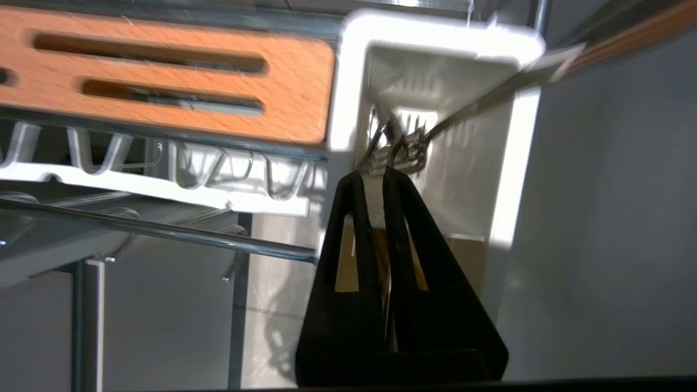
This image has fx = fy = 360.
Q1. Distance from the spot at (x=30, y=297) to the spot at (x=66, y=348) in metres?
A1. Around 0.07 metres

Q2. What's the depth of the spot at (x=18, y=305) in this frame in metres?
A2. Around 0.28 metres

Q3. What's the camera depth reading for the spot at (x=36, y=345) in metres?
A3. Around 0.30 metres

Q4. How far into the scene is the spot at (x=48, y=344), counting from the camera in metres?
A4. Around 0.31 metres

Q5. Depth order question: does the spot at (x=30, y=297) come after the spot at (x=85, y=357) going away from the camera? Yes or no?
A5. No

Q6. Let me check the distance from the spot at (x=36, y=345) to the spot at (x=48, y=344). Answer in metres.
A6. Around 0.01 metres

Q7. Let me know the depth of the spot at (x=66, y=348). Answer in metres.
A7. Around 0.33 metres

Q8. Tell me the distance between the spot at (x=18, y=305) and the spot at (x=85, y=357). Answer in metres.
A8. Around 0.10 metres

